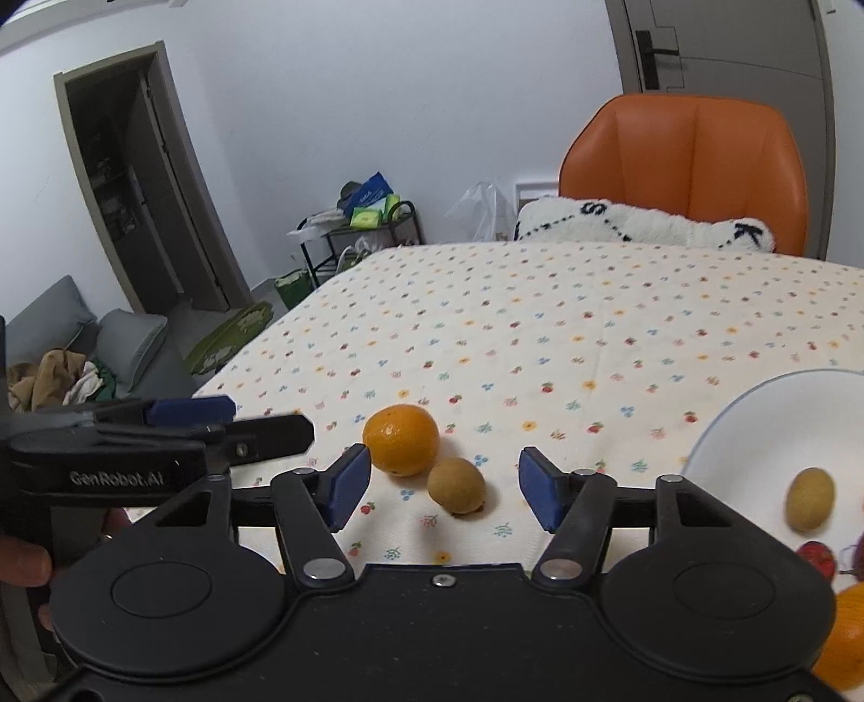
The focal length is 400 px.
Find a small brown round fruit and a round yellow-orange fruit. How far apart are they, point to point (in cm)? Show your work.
Small brown round fruit: pixel (454, 484), depth ≈ 17.4 cm
Round yellow-orange fruit: pixel (400, 434), depth ≈ 18.9 cm
Offset in the image plane ≈ 3.2 cm
Depth offset = 18.9 - 17.4 = 1.5 cm
Distance = √(offset in the image plane² + depth offset²) = √(3.2² + 1.5²) = 3.5 cm
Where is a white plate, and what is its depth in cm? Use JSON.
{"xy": [748, 449], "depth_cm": 13.3}
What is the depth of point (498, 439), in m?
0.214
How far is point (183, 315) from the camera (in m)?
2.950
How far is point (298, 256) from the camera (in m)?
2.064
